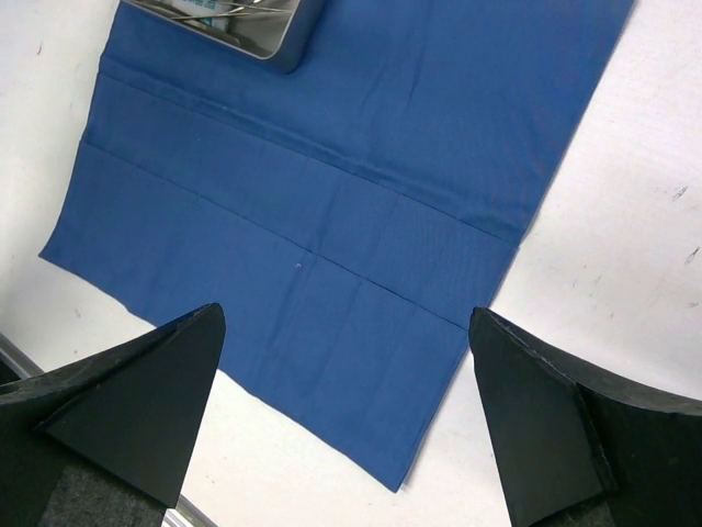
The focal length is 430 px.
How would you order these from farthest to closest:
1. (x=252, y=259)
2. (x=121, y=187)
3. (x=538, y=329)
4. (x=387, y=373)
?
(x=121, y=187)
(x=252, y=259)
(x=387, y=373)
(x=538, y=329)

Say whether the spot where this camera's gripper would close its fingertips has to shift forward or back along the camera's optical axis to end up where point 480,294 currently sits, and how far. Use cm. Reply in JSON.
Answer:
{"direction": "forward", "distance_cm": 14.3}

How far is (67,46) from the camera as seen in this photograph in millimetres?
435

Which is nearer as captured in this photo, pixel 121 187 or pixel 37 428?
pixel 37 428

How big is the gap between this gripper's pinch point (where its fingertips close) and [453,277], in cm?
16.5

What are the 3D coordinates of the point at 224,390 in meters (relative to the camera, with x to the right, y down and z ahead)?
(-0.117, 0.111, 0.373)

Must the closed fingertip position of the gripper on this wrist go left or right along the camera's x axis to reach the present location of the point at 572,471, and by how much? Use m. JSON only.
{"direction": "right", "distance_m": 0.043}

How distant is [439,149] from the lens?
0.300 meters

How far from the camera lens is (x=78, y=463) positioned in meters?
0.074

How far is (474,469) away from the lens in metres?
0.297

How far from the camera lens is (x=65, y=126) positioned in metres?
0.439

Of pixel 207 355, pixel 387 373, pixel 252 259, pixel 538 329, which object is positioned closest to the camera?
pixel 207 355

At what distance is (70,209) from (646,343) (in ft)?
1.680

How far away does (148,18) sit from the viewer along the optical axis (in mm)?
394

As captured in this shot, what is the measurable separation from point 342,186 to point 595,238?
0.176 meters

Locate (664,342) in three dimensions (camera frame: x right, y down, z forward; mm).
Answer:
(182, 48, 255)

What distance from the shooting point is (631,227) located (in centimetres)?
26.0

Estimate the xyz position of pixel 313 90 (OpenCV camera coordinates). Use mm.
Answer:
(-36, -133, 334)

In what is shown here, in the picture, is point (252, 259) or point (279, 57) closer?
point (279, 57)

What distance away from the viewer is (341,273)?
1.078ft

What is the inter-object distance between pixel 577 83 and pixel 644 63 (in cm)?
3.7

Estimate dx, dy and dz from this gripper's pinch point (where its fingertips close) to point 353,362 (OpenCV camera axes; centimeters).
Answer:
(0.1, 5.8, 17.8)

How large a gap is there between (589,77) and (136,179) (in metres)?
0.380

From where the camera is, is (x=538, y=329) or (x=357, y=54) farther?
(x=357, y=54)

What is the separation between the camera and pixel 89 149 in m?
0.425

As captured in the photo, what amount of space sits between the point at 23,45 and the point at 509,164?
521 millimetres

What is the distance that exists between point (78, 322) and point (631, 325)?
490mm
